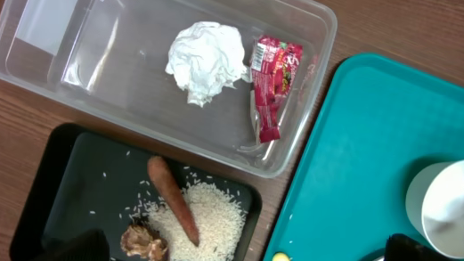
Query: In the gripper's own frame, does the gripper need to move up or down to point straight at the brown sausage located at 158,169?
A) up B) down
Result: B
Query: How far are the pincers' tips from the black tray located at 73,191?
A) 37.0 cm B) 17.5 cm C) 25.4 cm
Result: A
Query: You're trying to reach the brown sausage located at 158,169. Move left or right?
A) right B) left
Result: B
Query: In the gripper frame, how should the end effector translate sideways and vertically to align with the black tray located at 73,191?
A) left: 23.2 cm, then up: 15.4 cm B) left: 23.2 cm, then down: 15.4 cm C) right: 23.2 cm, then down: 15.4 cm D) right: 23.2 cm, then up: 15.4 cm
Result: B
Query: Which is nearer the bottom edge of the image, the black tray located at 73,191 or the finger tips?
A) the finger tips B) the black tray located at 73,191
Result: A
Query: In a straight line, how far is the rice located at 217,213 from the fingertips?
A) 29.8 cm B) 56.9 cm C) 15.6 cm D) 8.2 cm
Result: A
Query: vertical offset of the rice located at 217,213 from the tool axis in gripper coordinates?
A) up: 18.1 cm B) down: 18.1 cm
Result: B
